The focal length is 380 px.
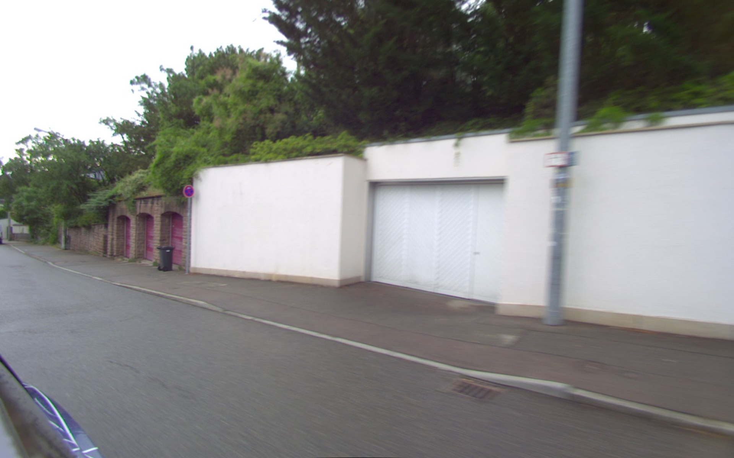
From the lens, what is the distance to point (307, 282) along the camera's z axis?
9.53 m

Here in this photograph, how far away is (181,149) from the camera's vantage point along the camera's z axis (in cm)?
1416

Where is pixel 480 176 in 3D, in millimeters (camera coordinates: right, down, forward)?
(2363, -987, 7562)

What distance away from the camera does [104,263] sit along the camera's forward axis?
19276mm

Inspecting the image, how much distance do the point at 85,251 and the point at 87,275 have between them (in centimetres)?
1273

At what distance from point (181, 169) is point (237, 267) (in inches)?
188

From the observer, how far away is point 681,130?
4940mm

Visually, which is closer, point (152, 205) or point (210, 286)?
point (210, 286)

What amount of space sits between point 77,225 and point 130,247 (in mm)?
9568

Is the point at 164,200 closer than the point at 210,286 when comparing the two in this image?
No

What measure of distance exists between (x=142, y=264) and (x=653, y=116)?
772 inches

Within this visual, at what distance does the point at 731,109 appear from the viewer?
522cm

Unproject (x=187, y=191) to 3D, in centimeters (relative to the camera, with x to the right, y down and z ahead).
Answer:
(-600, -120, 1316)

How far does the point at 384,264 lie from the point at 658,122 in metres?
5.93

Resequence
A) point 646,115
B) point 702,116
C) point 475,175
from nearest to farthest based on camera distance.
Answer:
point 702,116, point 646,115, point 475,175

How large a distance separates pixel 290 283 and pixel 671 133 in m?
8.14

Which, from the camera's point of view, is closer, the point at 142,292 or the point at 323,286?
the point at 323,286

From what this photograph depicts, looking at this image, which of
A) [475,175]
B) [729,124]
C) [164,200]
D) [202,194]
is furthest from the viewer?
[164,200]

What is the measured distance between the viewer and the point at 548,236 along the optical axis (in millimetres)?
5982

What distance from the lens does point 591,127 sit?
618 centimetres

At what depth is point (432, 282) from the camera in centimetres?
859

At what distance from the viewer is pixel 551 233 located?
5955 millimetres

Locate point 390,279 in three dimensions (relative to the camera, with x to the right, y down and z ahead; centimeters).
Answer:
(71, 123, 934)
